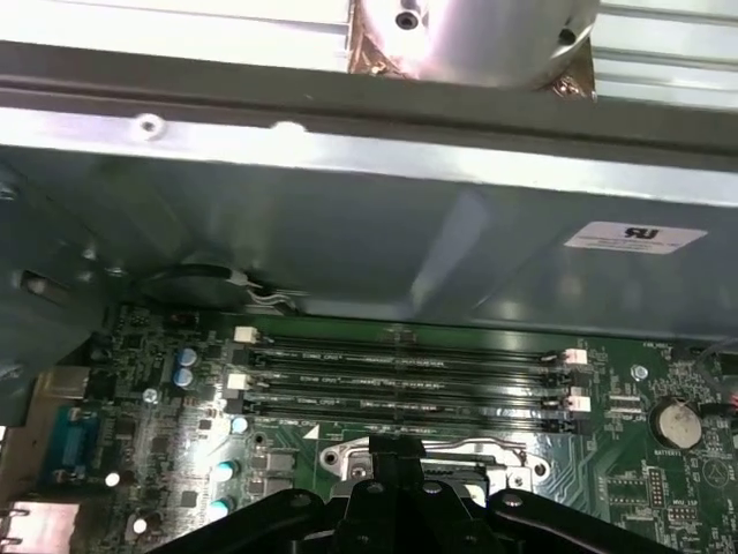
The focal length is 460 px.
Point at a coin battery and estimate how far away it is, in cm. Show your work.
Pixel: (675, 424)
Endpoints: (659, 442), (693, 408)
Apparent size = sqrt((693 - 659)**2 + (442 - 408)**2) = 48 px
Actual size ~ 2.3 cm
Distance from the camera = focal length * actual size / apparent size = 460 * 2.3 / 48 = 22.0 cm
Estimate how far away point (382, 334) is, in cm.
22.0
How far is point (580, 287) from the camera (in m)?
0.162
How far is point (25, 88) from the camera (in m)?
0.076
